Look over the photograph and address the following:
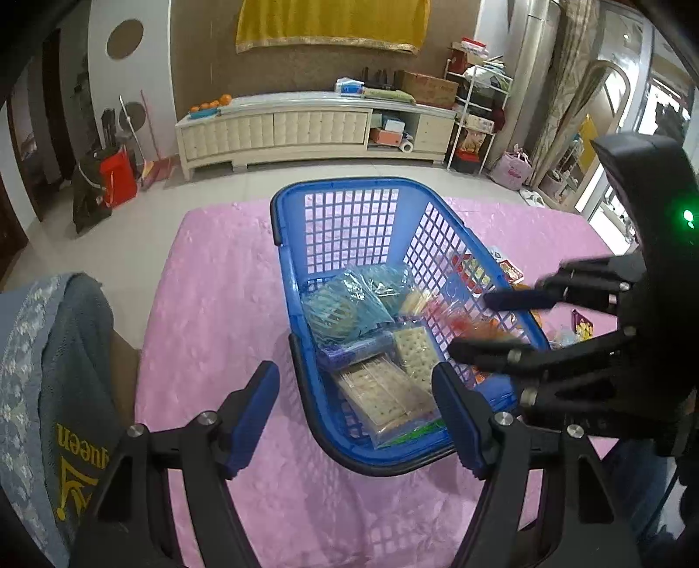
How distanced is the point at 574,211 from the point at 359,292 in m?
2.179

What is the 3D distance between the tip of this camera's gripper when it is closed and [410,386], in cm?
9.8

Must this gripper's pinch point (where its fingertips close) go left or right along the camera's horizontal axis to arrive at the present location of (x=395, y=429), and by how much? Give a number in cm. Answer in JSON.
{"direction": "right", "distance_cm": 2.9}

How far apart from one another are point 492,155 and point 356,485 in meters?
2.036

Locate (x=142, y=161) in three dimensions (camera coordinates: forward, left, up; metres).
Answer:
(1.171, 1.384, 0.863)

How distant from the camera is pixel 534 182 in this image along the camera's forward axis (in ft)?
5.440

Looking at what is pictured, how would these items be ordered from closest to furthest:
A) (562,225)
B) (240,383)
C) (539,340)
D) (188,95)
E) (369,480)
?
(539,340), (369,480), (240,383), (562,225), (188,95)

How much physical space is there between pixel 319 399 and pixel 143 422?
9.01 inches

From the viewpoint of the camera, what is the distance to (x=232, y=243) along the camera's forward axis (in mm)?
364

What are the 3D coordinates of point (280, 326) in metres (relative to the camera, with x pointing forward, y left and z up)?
(0.289, 0.083, -0.036)

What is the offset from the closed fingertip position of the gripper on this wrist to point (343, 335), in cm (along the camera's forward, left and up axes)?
(12.6, 1.1, -0.6)

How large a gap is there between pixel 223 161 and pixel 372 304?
1.440 m

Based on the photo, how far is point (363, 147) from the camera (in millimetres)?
1419

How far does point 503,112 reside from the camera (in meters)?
1.266

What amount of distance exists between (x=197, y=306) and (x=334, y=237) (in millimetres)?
190

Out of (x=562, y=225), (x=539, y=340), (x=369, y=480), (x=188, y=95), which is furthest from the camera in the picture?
(x=188, y=95)

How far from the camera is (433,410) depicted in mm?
180

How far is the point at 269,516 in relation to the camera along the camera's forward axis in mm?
164

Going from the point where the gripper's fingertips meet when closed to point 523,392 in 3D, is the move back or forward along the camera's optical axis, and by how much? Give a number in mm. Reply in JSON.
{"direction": "back", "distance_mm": 42}

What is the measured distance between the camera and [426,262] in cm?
29.5

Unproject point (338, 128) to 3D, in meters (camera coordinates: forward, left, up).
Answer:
(1.287, 0.090, 0.920)

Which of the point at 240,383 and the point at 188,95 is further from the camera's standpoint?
the point at 188,95

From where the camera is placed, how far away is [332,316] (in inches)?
10.10

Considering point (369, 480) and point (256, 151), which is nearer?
point (369, 480)

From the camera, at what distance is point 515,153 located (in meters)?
1.461

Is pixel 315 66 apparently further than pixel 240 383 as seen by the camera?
Yes

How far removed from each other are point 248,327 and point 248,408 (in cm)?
21.9
